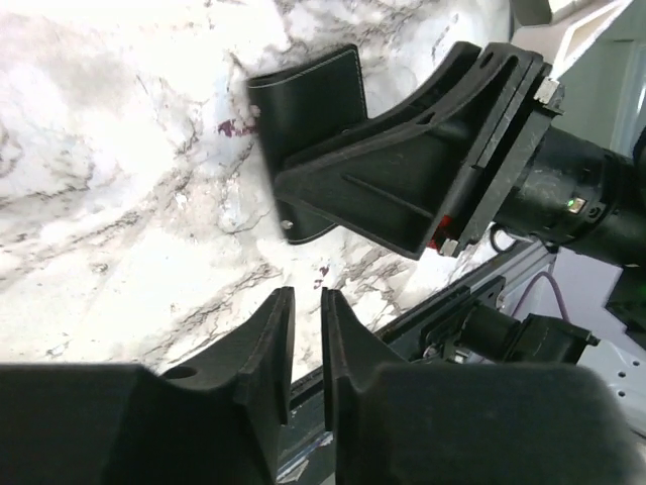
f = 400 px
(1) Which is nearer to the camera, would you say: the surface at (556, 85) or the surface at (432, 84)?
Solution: The surface at (556, 85).
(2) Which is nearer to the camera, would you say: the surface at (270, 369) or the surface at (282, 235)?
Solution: The surface at (270, 369).
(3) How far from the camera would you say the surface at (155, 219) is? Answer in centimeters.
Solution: Around 20.7 centimetres.
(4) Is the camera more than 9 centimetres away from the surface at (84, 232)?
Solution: Yes.
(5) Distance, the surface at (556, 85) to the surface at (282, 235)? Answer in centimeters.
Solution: Around 17.6 centimetres.
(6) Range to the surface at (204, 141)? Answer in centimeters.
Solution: Around 21.1 centimetres.
